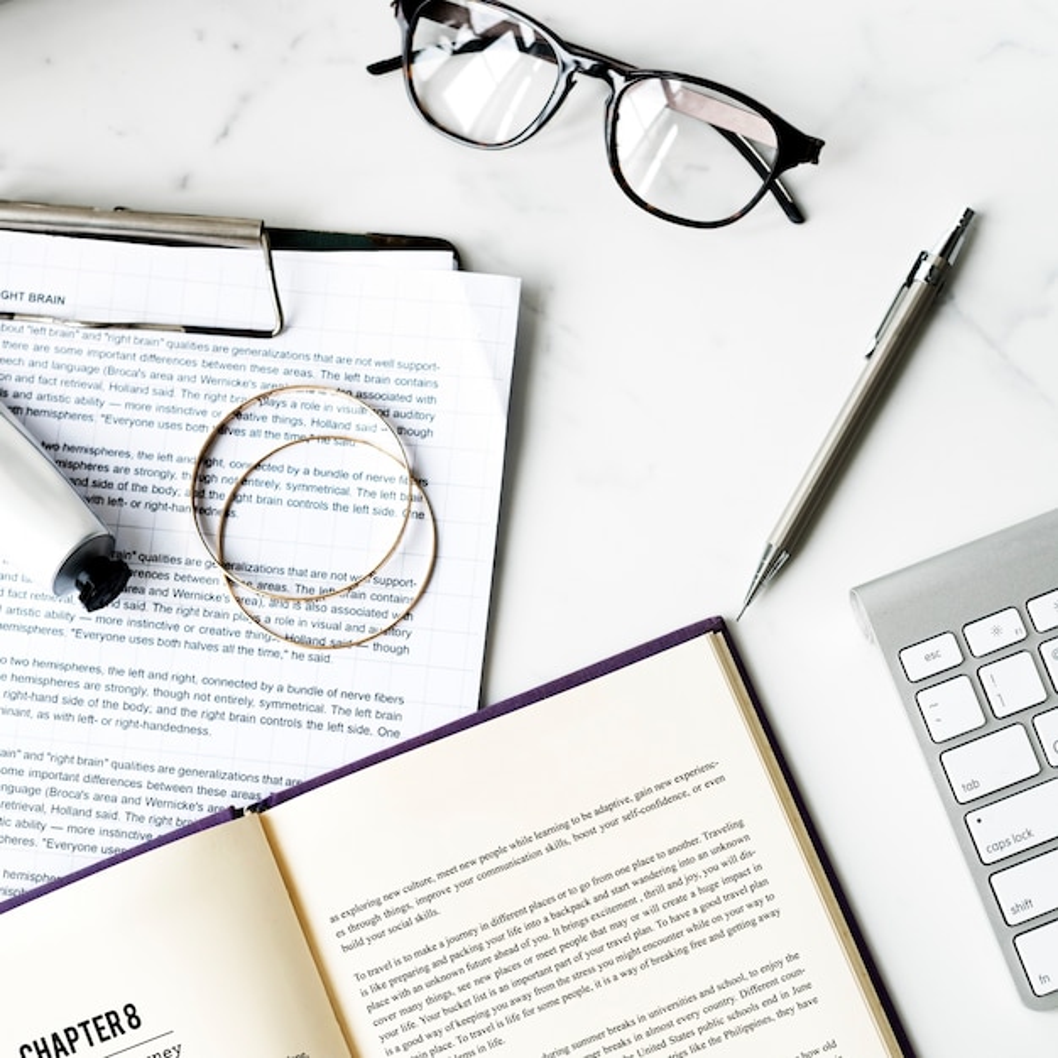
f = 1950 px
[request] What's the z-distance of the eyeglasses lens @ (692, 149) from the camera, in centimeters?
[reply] 58.2cm
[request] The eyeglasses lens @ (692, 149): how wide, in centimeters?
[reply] 4.8cm
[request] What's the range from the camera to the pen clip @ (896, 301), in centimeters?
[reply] 57.1cm
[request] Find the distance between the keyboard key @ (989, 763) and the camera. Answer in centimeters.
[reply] 55.4cm
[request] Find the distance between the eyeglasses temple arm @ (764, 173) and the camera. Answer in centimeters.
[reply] 57.7cm
